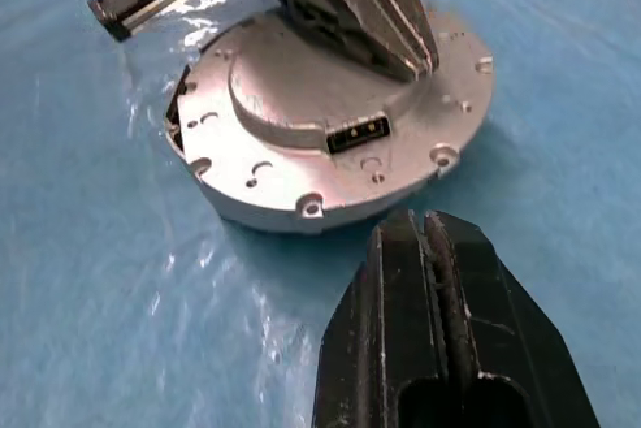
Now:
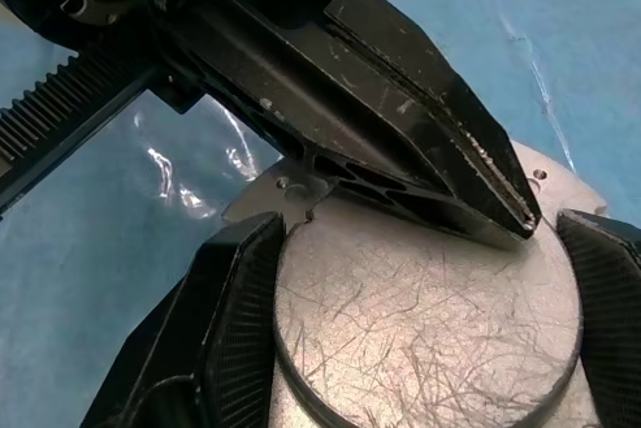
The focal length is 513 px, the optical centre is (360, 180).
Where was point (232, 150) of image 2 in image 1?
hidden
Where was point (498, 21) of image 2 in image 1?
out of view
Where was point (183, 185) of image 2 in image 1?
hidden
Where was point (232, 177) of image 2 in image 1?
hidden
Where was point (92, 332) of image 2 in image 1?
hidden
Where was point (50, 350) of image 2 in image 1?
[174, 167]
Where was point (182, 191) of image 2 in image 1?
hidden
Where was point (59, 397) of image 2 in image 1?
[188, 181]
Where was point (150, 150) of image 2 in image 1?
hidden
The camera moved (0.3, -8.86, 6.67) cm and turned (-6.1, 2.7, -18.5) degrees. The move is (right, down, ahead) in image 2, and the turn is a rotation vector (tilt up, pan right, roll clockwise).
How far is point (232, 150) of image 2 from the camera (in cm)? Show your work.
Match in image 1: hidden, so can't triangulate
Depth by eye ≈ 15.7 cm
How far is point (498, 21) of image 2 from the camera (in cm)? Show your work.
Match in image 1: out of view, so can't triangulate
Depth by eye ≈ 20.1 cm
